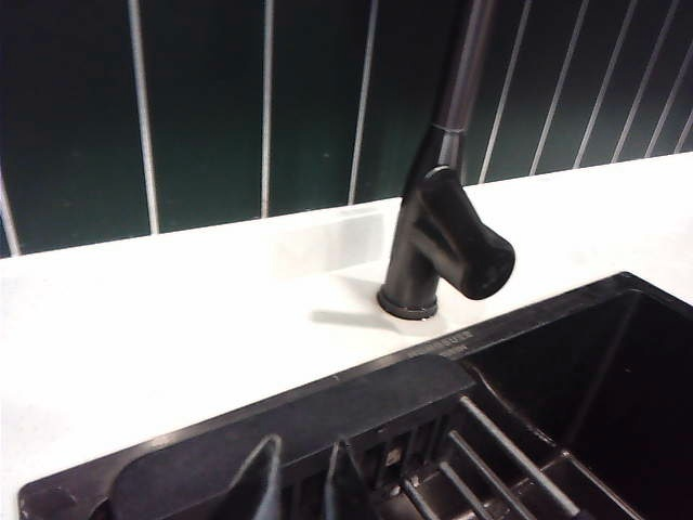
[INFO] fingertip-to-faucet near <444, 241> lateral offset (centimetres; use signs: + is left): -6.2
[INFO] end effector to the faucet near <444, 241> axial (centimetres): 20.9
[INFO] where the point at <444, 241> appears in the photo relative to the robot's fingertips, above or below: above
